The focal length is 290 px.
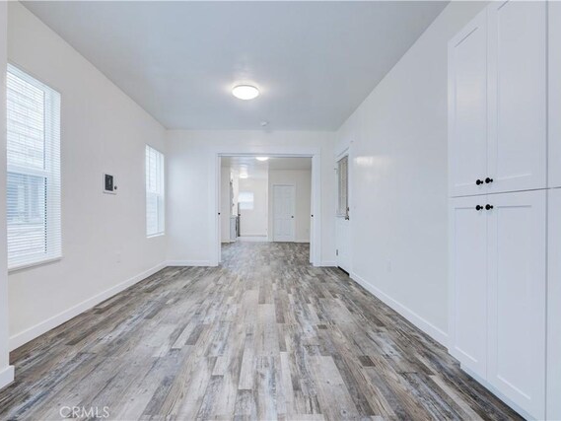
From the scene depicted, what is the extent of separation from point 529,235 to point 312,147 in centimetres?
418

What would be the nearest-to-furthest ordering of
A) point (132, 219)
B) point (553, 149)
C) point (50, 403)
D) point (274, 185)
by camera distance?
point (553, 149), point (50, 403), point (132, 219), point (274, 185)

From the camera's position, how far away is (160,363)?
1784mm

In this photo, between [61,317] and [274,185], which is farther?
[274,185]

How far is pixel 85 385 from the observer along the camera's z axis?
1.54 metres

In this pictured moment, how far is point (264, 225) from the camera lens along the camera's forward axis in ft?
40.4

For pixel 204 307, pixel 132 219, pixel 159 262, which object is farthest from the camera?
pixel 159 262

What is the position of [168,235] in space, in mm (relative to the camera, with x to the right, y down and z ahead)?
(-2015, 443, 5089)

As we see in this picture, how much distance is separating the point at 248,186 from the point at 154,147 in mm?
7784

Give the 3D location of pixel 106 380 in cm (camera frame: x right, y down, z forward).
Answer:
(-98, 96, 159)

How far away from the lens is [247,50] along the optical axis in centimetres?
258

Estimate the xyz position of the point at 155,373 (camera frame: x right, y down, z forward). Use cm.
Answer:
(-74, 96, 167)

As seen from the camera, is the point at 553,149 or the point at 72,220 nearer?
the point at 553,149

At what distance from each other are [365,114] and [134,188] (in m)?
3.19

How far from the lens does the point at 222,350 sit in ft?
6.48

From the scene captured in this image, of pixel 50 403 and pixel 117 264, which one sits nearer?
pixel 50 403

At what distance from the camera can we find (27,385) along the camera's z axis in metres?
1.52

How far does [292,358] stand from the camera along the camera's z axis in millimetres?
1882

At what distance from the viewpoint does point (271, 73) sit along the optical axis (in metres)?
3.02

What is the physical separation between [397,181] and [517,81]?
5.16 feet

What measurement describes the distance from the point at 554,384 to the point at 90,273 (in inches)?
133

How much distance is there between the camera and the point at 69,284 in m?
2.49

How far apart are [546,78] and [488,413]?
1.51 meters
